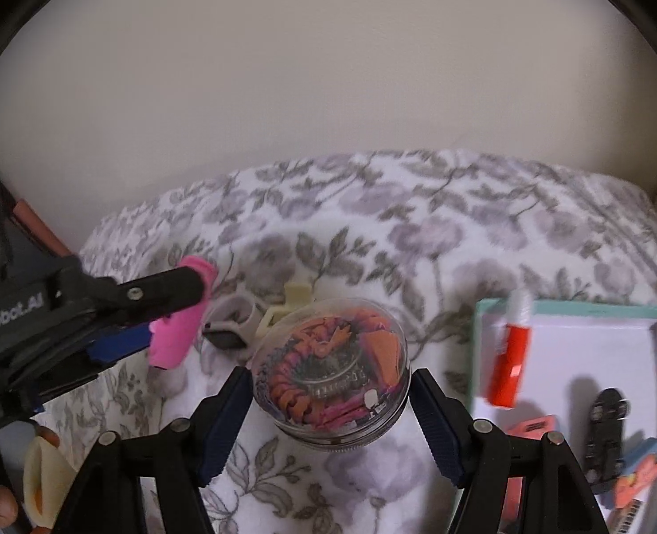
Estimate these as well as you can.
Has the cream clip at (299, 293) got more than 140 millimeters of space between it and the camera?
yes
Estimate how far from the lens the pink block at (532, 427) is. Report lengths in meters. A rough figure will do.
Its depth is about 0.11 meters.
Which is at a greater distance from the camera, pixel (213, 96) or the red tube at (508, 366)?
Pixel (213, 96) is the more distant one.
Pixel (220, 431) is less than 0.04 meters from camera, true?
no
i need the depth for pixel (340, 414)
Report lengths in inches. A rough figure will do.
It's 3 inches away.
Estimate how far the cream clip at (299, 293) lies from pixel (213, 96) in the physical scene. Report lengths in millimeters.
Around 341 millimeters, point to point.
